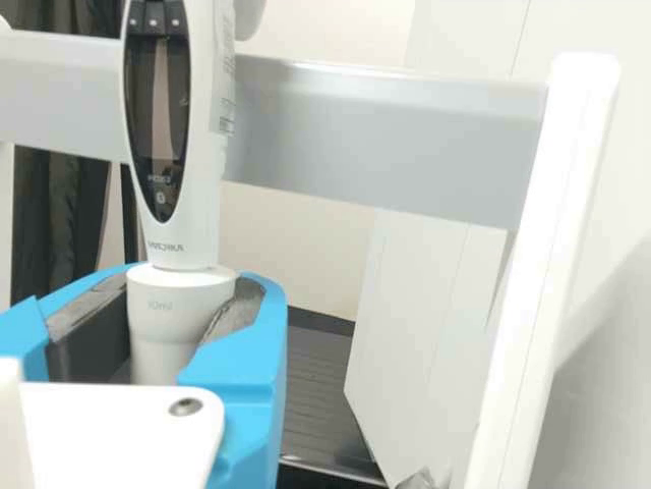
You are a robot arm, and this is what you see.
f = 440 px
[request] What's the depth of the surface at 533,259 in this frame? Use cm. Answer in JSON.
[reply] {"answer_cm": 15.6}
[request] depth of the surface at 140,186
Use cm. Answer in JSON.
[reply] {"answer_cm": 10.7}
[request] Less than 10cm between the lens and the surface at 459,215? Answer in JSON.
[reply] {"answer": false}
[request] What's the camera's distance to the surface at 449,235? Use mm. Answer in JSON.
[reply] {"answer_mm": 326}
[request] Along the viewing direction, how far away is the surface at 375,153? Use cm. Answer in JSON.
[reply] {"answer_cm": 16.6}
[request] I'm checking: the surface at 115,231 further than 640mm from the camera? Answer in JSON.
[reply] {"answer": true}
